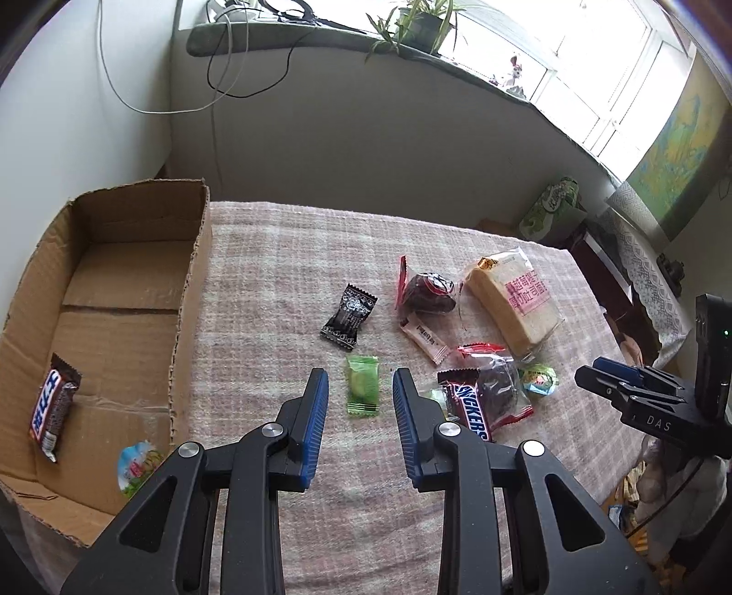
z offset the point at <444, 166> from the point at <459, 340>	422 mm
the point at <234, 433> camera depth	157 mm
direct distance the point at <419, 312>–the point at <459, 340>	46 mm
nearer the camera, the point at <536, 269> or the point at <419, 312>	The point at <419, 312>
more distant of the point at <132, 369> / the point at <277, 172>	The point at <277, 172>
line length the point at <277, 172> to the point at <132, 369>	583 mm
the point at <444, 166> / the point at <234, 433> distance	756 mm
